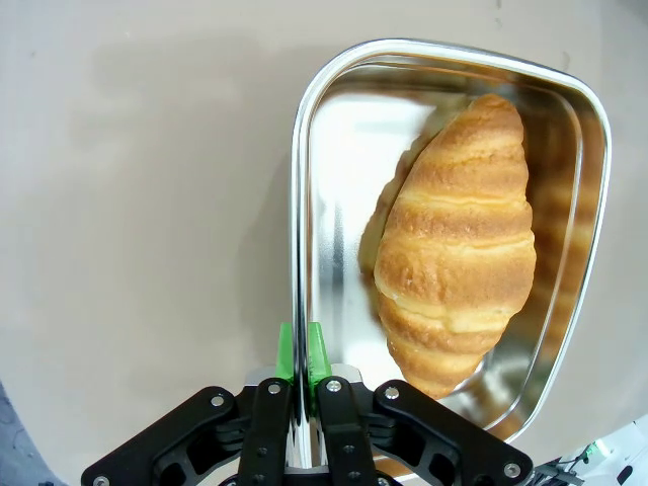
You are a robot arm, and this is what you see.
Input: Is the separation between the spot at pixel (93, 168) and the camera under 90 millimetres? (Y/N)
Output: N
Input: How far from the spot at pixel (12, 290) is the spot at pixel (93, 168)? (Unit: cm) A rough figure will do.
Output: Looks like 10 centimetres.
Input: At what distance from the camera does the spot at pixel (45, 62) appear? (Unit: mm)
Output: I'd estimate 124 millimetres.
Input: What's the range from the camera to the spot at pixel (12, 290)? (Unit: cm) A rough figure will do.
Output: 16 centimetres from the camera.
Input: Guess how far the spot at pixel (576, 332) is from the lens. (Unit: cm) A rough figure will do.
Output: Around 23 centimetres.
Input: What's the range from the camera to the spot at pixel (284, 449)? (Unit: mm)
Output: 82 millimetres from the camera.
